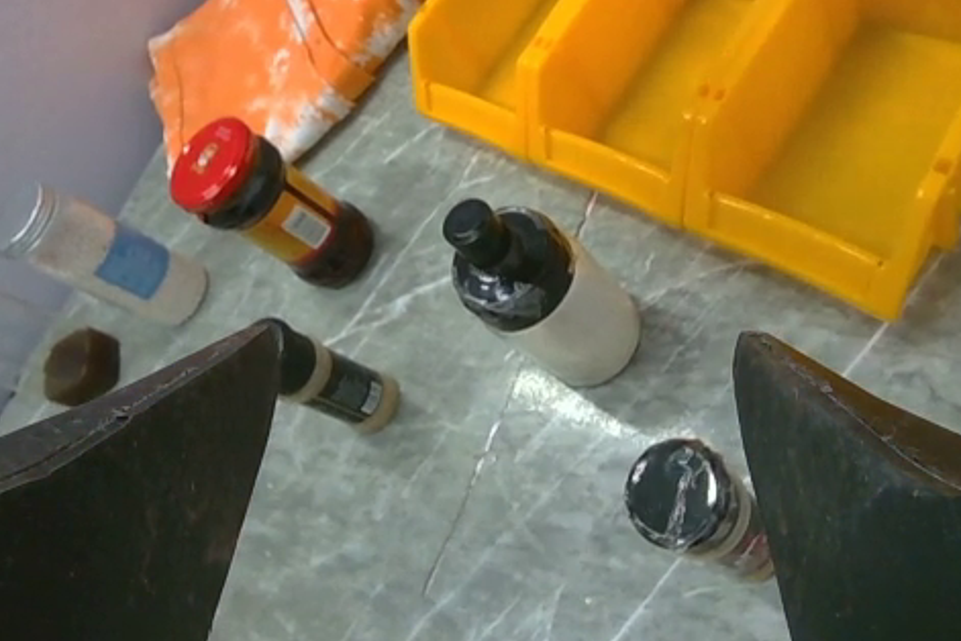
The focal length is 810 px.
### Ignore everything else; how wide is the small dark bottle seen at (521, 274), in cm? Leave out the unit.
5.7

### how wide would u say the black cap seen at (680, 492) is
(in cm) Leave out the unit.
4.0

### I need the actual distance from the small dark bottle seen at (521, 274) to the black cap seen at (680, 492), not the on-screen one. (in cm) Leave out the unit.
12.3

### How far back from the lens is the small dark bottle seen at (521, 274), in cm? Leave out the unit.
37.2

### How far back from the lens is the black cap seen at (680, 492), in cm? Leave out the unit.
29.9

